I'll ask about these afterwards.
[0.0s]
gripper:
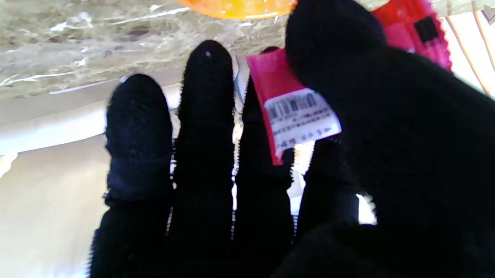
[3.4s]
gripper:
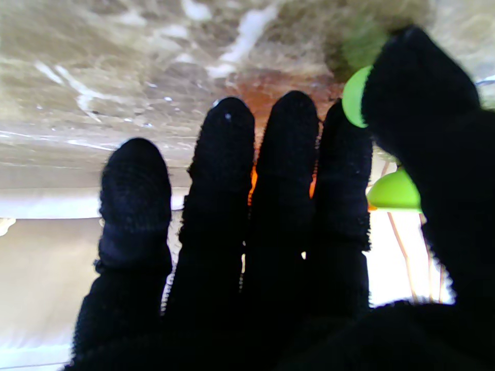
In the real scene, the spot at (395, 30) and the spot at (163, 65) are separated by 6.6 cm, point to point.
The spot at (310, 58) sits 8.2 cm from the camera.
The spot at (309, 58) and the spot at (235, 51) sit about 2.2 cm from each other.
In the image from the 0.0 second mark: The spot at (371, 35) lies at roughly 6.4 cm from the camera.
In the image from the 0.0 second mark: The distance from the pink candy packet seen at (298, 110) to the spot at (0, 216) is 46.1 cm.
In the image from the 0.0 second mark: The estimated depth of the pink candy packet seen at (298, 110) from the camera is 8.4 cm.
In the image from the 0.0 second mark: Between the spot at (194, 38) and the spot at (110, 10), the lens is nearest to the spot at (110, 10).
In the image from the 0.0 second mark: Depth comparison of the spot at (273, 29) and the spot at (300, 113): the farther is the spot at (273, 29).
